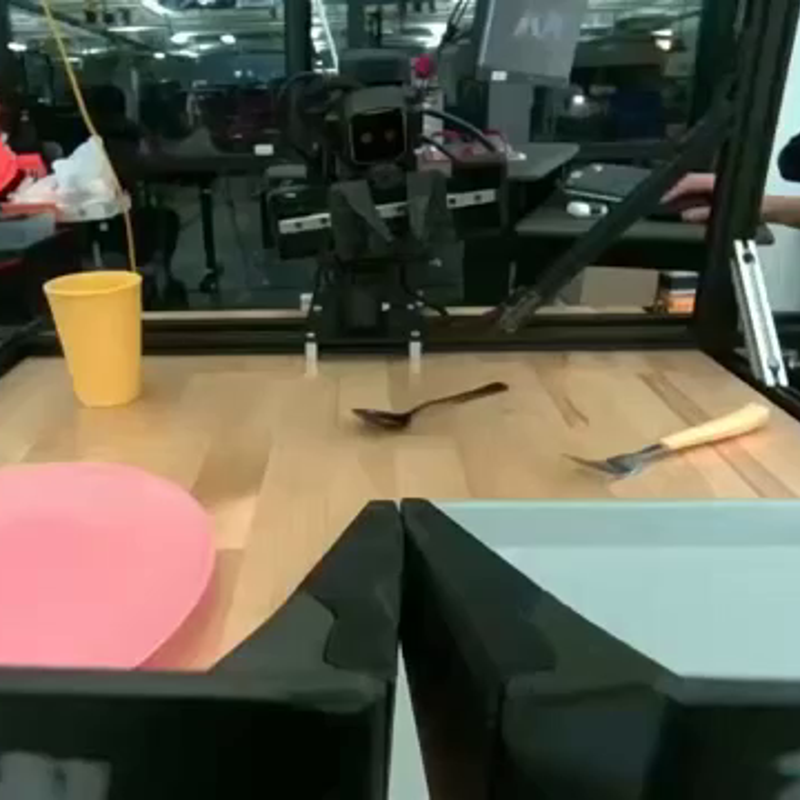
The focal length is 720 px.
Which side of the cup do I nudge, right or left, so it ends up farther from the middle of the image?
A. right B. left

A

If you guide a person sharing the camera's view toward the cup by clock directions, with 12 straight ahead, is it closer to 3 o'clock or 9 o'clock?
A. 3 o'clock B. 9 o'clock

B

